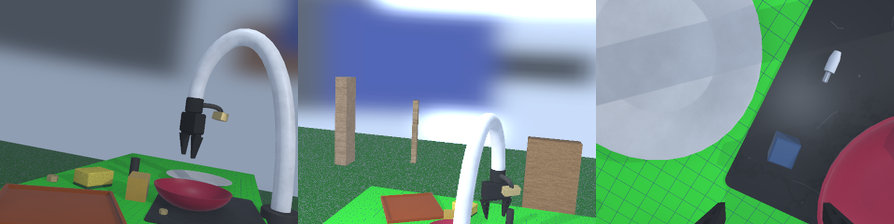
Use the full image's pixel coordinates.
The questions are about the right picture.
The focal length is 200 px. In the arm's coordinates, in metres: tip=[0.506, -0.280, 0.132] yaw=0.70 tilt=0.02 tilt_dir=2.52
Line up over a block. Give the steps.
Block: pixel (784, 150)
Spot straight below the gripper: (773, 160)
Offset right in the image ≈ 0.009 m
Offset up in the image ≈ 0.011 m
Image right, in the arm's axes = (cos(yaw), sin(yaw)) = (cos(0.70), sin(0.70)) = (0.765, 0.644)
Image up, in the arm's axes = (-sin(yaw), cos(yaw)) = (-0.644, 0.765)
Move = offset right × image right + offset up × image up = 0.009 × (0.765, 0.644) + 0.011 × (-0.644, 0.765) = (0.000, 0.014) m
Target = tip + move = (0.506, -0.280) + (0.000, 0.014) = (0.506, -0.266) m
Distance to move = √(0.000² + 0.014²) = 0.014 m
Lined up already (within 0.02 m)? 0.014 < 0.02, so yes
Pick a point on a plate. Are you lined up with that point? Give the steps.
Plate: pixel (662, 72)
Spot straight below the gripper: (773, 160)
Offset right in the image ≈ -0.113 m
Offset up in the image ≈ 0.083 m
Image right, in the arm's axes = (cos(yaw), sin(yaw)) = (cos(0.70), sin(0.70)) = (0.765, 0.644)
Image up, in the arm's axes = (-sin(yaw), cos(yaw)) = (-0.644, 0.765)
Move = offset right × image right + offset up × image up = -0.113 × (0.765, 0.644) + 0.083 × (-0.644, 0.765) = (-0.140, -0.009) m
Target = tip + move = (0.506, -0.280) + (-0.140, -0.009) = (0.366, -0.289) m
Distance to move = √((-0.140)² + (-0.009)²) = 0.140 m
Lined up (within 0.02 m)? 0.140 ≥ 0.02, so no
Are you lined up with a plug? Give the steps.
Plug: pixel (831, 65)
Spot straight below the gripper: (773, 160)
Offset right in the image ≈ 0.054 m
Offset up in the image ≈ 0.090 m
Image right, in the arm's axes = (cos(yaw), sin(yaw)) = (cos(0.70), sin(0.70)) = (0.765, 0.644)
Image up, in the arm's axes = (-sin(yaw), cos(yaw)) = (-0.644, 0.765)
Move = offset right × image right + offset up × image up = 0.054 × (0.765, 0.644) + 0.090 × (-0.644, 0.765) = (-0.017, 0.104) m
Target = tip + move = (0.506, -0.280) + (-0.017, 0.104) = (0.489, -0.176) m
Distance to move = √((-0.017)² + 0.104²) = 0.105 m
Lined up (within 0.02 m)? 0.105 ≥ 0.02, so no
